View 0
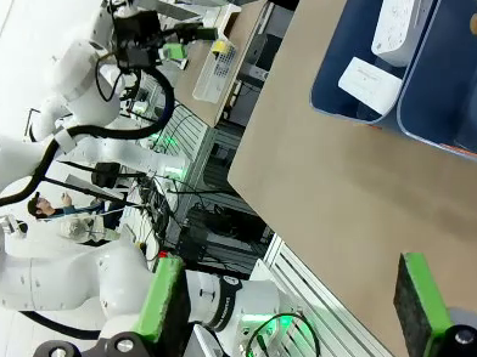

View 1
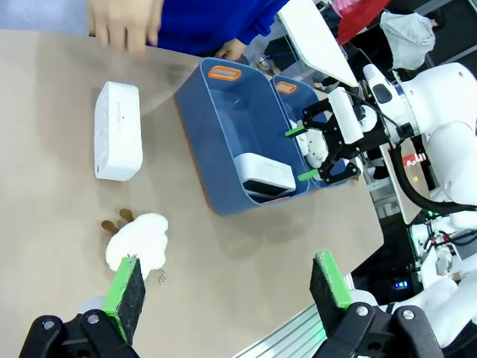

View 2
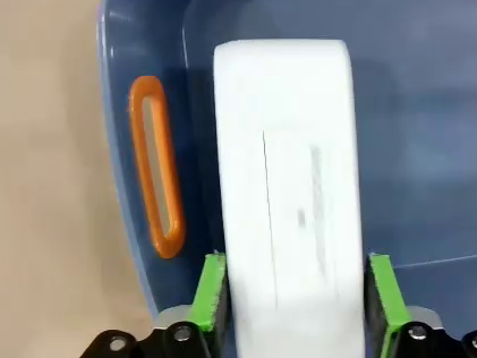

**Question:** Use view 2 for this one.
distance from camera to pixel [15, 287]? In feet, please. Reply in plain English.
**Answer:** About 1.0 feet.

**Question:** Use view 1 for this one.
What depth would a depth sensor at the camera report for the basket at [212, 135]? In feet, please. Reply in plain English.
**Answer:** I'd say 1.6 feet.

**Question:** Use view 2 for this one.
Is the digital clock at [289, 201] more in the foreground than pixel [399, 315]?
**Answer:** No

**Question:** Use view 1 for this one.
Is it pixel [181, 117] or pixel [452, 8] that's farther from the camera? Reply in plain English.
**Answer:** Pixel [452, 8] is the farther one.

